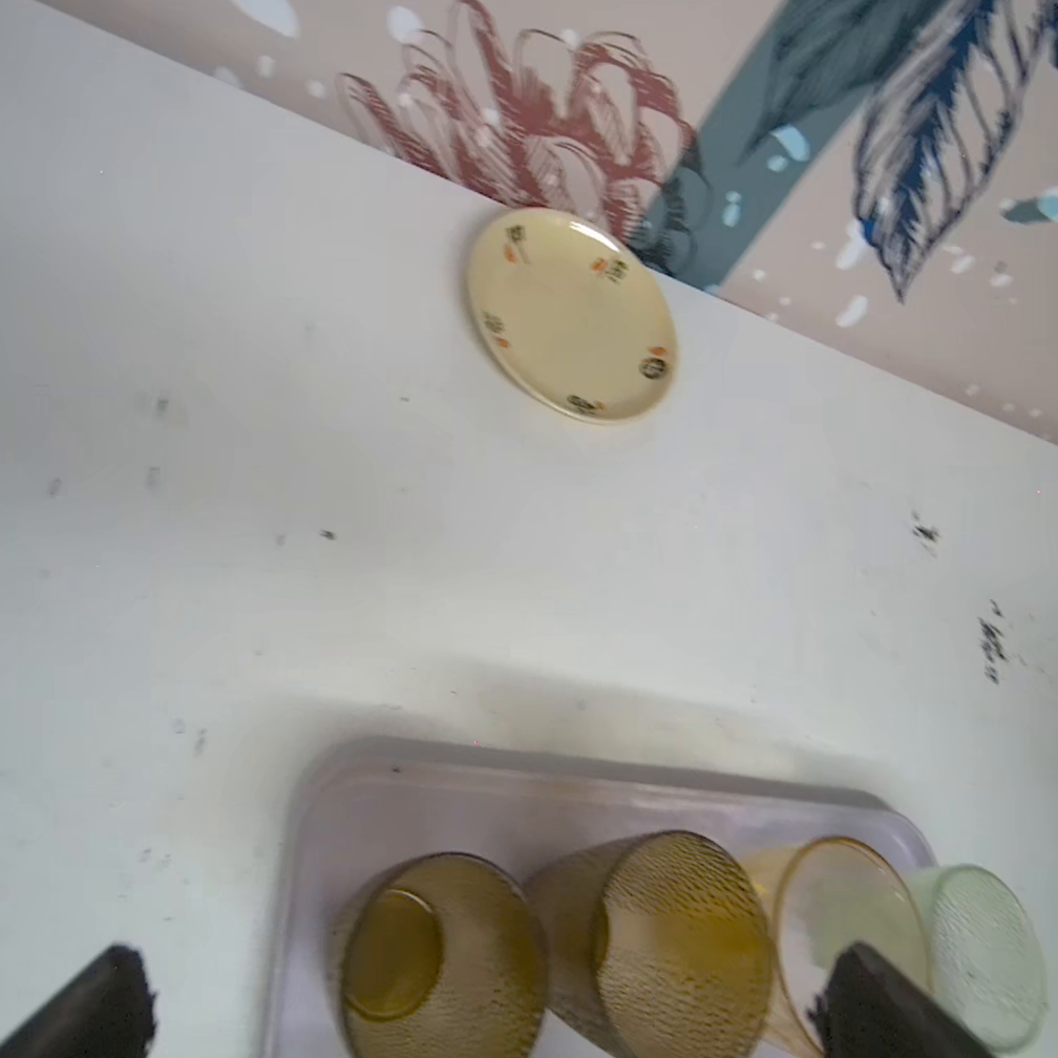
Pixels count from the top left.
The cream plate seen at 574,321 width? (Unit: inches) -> around 5.9 inches
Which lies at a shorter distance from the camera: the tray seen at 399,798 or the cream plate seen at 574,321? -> the tray
